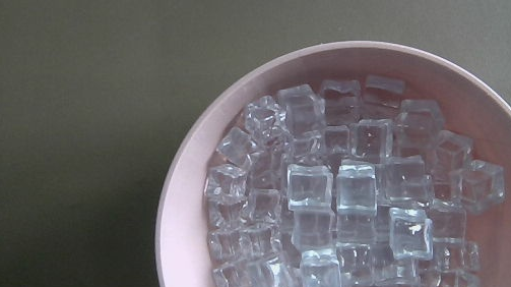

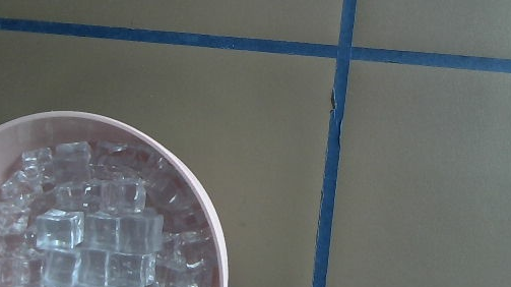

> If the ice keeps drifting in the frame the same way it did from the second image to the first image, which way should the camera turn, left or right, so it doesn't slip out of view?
right
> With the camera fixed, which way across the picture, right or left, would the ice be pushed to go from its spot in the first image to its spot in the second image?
left
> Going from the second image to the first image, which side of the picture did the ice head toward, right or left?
right
